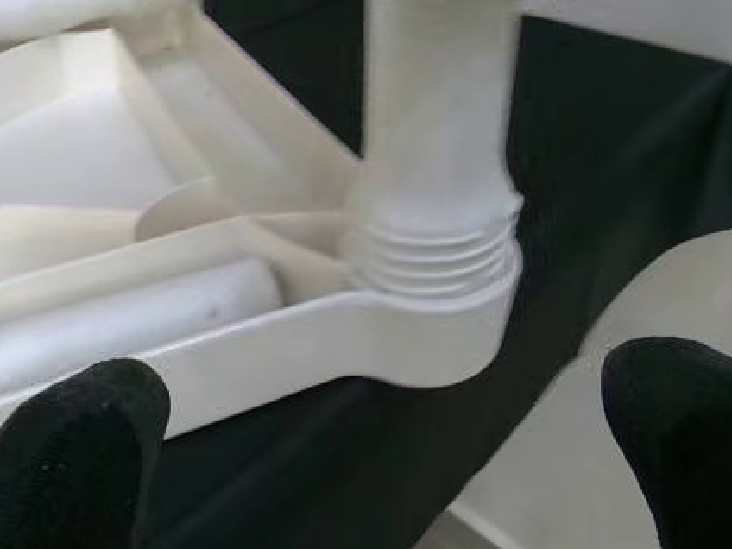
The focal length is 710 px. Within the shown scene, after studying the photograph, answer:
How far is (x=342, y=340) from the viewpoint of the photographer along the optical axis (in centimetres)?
23.4

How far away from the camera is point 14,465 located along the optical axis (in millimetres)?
66

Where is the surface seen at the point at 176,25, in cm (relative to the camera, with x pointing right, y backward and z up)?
(-10.9, -39.9, 14.3)

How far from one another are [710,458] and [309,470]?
168 mm

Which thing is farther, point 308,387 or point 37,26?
point 37,26

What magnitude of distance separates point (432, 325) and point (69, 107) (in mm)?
247

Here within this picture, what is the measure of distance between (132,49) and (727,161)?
0.37m

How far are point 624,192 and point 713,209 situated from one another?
0.449 ft

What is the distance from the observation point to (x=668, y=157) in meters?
0.41

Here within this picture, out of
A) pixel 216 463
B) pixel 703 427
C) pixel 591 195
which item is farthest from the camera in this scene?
pixel 591 195

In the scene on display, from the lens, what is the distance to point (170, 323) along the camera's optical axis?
0.22m

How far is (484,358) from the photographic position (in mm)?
259

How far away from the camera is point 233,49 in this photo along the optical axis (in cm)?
36.5

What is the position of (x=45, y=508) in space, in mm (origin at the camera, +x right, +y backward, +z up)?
(-30, -64, -22)

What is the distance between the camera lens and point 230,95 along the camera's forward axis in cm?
37.0

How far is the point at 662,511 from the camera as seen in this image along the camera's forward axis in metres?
0.09

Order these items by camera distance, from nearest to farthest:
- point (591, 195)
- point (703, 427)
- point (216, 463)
point (703, 427) → point (216, 463) → point (591, 195)

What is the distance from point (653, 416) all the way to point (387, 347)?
0.509 ft

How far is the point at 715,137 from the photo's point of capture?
1.473ft

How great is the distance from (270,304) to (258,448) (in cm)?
4.8

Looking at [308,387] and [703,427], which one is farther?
[308,387]

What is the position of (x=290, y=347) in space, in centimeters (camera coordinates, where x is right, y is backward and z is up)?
(-2.4, -22.4, -2.4)

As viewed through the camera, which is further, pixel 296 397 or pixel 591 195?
pixel 591 195
